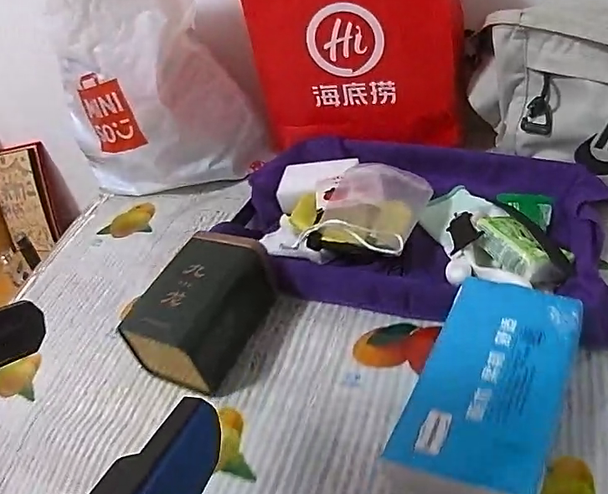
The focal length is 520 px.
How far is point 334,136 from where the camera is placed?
23.47 inches

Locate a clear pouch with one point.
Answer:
(375, 211)

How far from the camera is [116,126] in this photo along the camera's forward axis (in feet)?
1.876

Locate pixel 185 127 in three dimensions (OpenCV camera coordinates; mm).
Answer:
(-140, -135, 574)

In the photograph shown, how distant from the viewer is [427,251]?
46.1cm

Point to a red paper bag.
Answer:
(354,43)

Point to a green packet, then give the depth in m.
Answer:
(517,253), 0.371 m

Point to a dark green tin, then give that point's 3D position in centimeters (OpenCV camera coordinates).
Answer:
(199, 311), at (-7.9, 4.7, 38.0)

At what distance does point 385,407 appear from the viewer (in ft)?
1.161

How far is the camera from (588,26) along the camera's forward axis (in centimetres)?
41.1

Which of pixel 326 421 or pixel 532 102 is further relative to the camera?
pixel 532 102

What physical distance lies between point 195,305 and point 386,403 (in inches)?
6.29

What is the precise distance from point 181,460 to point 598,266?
418 millimetres

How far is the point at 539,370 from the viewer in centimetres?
27.6

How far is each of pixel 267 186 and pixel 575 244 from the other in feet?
1.032

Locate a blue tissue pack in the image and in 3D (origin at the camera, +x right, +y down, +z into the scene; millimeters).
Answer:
(484,395), at (101, 86, 273)

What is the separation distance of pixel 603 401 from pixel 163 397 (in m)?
0.341

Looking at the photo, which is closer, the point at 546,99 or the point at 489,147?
the point at 546,99

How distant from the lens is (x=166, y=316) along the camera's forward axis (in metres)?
0.384

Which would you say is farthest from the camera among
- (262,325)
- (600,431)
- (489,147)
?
(489,147)

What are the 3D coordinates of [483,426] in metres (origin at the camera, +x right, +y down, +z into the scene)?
(0.096, 0.100, 0.259)

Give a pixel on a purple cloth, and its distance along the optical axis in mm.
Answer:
(346, 278), 419 mm

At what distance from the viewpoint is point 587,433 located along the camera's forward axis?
0.291 meters
